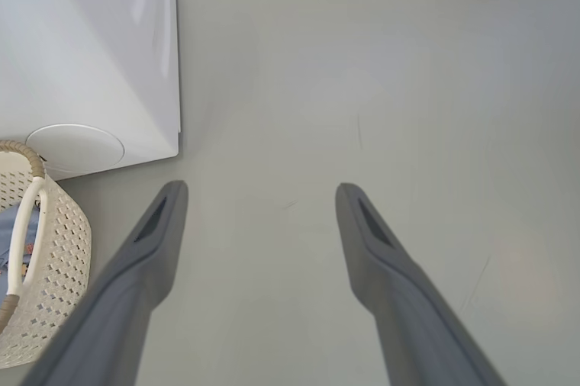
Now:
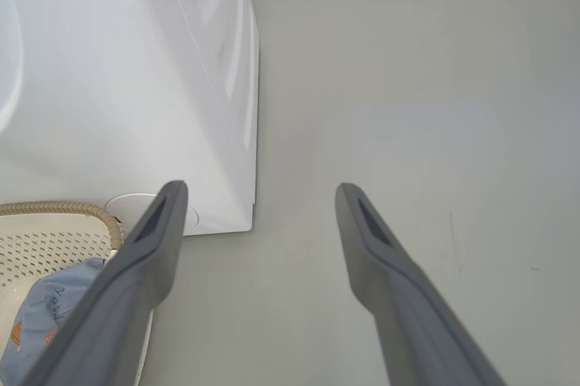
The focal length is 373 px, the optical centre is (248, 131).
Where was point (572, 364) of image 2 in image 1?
[455, 225]
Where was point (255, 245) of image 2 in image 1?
[186, 172]
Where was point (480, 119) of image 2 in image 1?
[382, 32]
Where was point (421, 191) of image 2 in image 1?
[331, 101]
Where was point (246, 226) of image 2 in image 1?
[173, 152]
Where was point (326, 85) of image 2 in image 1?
[243, 15]
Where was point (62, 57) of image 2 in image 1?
out of view
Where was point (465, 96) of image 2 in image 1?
[370, 13]
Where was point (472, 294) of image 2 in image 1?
[374, 180]
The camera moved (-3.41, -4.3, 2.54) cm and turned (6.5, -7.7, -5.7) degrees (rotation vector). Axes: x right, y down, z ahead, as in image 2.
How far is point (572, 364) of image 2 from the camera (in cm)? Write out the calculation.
Same point in image 1: (455, 225)
Lens distortion: too large to triangulate
Depth by eye: about 31.2 cm
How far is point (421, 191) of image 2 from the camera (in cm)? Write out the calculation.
Same point in image 1: (331, 101)
Lens distortion: small
Corrected for the turn = (331, 101) rotated by (-6.5, 7.7, 5.7) degrees = (386, 154)
Parallax in y = 154 - 191 = -37 px
Pixels from centre = 154 - 131 = 23 px
Depth = (focal length * move down - pixels from centre * move ahead) / parallax = (373 * (-4.3) - 23 * 2.54) / (-37) = (-1603.9 - 58.42) / (-37) = -1662.32 / (-37) = 44.9 cm
